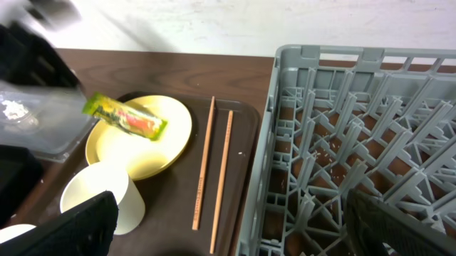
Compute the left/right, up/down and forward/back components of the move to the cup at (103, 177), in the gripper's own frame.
153 mm left; 105 mm down; 161 mm forward
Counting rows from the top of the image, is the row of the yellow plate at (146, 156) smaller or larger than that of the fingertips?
smaller
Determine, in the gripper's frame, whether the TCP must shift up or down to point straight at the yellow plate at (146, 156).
down
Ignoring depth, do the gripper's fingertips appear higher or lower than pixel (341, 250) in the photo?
higher
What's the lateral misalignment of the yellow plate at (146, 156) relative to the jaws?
135 mm left
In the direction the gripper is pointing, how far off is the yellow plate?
approx. 260 mm
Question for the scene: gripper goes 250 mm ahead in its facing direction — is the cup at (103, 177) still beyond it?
no
